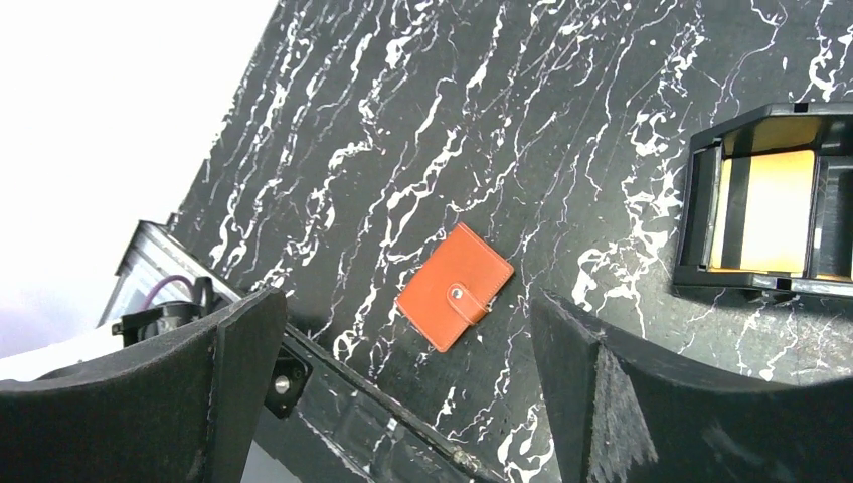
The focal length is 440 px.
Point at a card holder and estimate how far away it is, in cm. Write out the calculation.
Position in the image: (446, 297)
Edges: (418, 329), (490, 248)
Apparent size = sqrt((490 - 418)^2 + (329 - 248)^2) = 108 px
Physical size ≈ 10.4 cm
Depth = focal length * physical size / apparent size = 440 * 10.4 / 108 = 42.4 cm
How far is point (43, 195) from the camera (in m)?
0.563
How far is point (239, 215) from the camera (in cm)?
59.6
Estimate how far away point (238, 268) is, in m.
0.575
